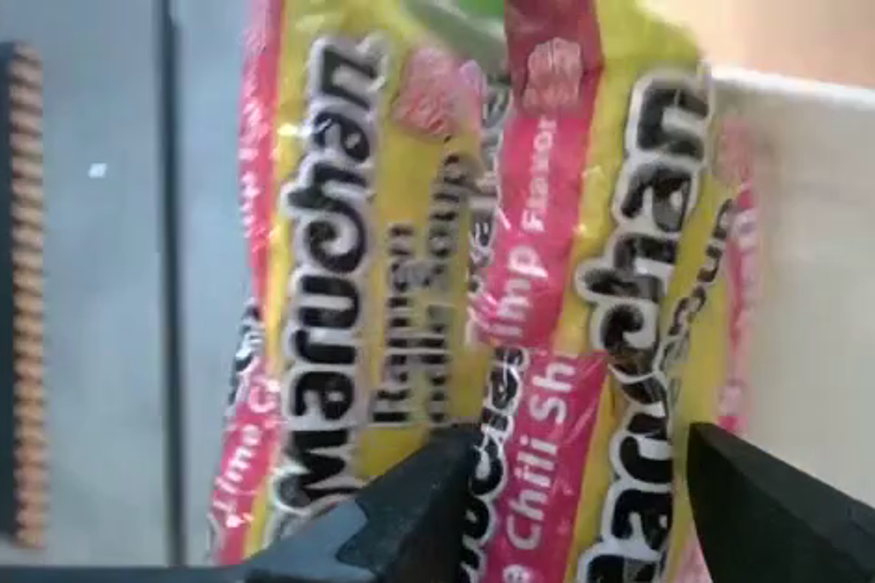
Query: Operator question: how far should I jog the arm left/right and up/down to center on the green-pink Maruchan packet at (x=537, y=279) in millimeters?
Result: left 8; up 35
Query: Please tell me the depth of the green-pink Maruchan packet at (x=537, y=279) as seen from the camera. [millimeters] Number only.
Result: 81
